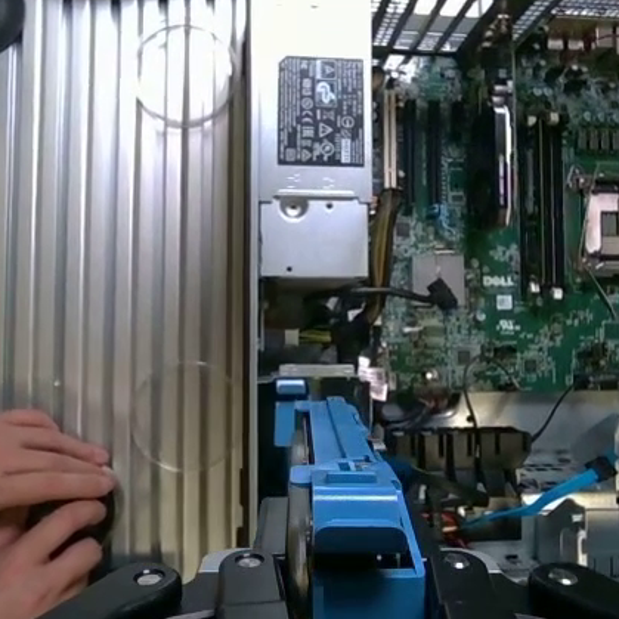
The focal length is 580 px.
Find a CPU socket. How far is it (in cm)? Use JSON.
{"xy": [616, 210], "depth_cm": 50.3}
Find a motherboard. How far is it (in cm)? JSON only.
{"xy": [570, 257], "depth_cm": 49.8}
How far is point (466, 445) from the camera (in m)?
0.411
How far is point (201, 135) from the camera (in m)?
0.506
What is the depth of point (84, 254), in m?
0.492
